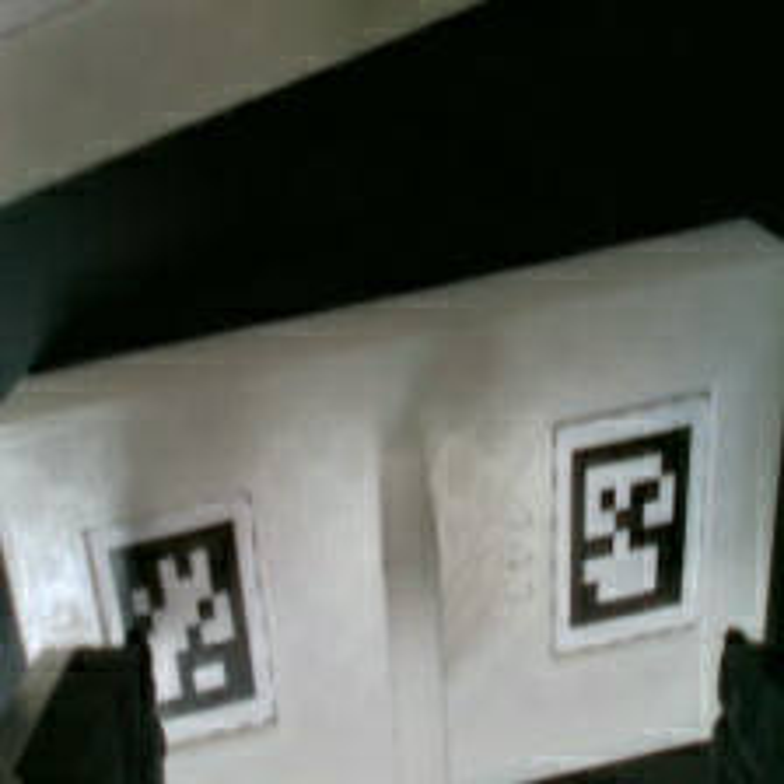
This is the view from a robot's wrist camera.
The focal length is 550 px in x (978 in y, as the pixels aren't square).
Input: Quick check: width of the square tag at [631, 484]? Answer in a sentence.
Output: The width across the square tag at [631, 484] works out to 2.5cm.
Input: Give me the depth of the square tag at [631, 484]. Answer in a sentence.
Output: The estimated depth of the square tag at [631, 484] from the camera is 9.1cm.
